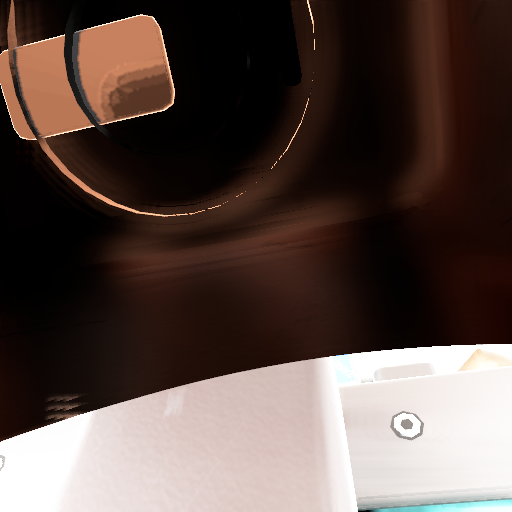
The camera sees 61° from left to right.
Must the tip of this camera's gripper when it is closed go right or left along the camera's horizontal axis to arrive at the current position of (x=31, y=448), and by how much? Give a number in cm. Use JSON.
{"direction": "left", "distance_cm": 4.6}

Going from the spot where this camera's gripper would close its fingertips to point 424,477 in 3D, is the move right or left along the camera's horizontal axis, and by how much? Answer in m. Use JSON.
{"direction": "right", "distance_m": 0.017}

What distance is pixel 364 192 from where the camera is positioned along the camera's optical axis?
5.7cm

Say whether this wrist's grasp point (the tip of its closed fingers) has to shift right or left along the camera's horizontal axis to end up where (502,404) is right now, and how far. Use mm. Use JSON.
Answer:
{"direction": "right", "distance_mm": 31}

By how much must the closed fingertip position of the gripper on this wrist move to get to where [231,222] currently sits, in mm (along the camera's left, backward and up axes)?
(9, 100, -2)

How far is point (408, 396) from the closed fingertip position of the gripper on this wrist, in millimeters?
96

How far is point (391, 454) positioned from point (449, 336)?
51 millimetres

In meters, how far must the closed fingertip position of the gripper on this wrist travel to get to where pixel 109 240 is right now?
0.10

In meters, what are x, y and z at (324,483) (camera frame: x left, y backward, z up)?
(-0.006, -0.040, -0.021)

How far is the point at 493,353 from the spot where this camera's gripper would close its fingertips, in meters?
0.22

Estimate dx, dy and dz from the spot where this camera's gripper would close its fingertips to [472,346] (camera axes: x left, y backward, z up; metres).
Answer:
(-0.141, -0.133, -0.068)

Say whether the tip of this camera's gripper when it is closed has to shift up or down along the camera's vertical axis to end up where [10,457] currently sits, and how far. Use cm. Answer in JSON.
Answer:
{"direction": "down", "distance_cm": 4.2}

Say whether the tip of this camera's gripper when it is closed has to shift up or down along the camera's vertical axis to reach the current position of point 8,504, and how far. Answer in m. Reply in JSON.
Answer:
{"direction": "down", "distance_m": 0.047}

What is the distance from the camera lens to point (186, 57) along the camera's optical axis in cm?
5.7

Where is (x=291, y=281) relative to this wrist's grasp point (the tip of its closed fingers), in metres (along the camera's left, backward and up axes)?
(0.003, 0.123, -0.009)

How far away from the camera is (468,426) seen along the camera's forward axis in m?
0.06

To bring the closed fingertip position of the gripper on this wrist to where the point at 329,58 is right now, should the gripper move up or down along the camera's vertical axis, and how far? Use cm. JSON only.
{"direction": "up", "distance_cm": 1.9}

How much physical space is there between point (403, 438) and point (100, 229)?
0.05 meters

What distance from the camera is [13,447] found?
7.8cm

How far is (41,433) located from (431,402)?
0.07 metres
